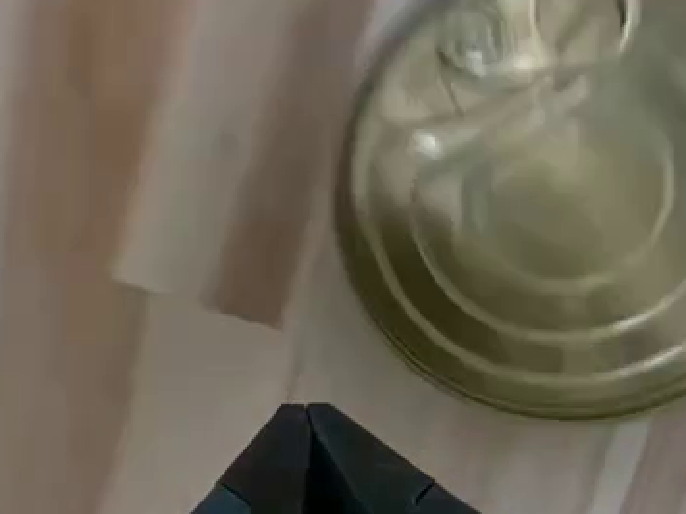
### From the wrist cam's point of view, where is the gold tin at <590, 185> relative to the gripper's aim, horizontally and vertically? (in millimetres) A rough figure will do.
That's 65 mm to the right and 38 mm up.

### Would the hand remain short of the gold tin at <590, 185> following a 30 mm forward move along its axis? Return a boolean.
True

